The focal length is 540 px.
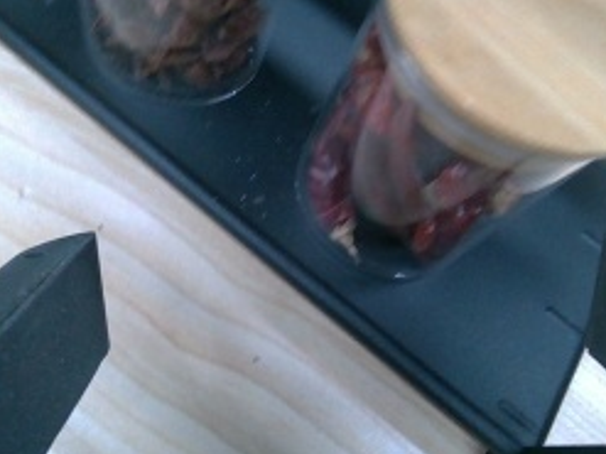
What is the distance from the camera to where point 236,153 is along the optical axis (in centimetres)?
18.1

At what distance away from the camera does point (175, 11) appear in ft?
0.490

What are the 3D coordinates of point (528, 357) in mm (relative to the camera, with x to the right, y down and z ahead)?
(75, 43, 178)

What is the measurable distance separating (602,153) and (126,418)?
139mm

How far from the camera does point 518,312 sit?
18.4cm

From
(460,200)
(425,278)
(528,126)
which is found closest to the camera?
(528,126)

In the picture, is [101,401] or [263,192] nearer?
[101,401]

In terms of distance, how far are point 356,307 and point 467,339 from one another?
0.038 metres

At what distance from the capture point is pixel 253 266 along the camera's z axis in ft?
0.595

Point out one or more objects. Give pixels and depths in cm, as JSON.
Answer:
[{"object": "wooden lid", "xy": [499, 104], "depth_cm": 10.3}]

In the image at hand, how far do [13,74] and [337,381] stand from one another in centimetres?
15.4

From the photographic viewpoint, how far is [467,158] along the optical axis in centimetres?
11.3

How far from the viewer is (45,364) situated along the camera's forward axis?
7.0 cm

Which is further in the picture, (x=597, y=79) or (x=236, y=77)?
(x=236, y=77)

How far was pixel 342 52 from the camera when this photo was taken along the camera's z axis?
21.2 cm

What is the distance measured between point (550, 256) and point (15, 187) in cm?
18.7

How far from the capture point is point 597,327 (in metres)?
0.090

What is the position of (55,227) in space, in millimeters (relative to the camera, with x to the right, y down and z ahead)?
(-79, 0, 169)
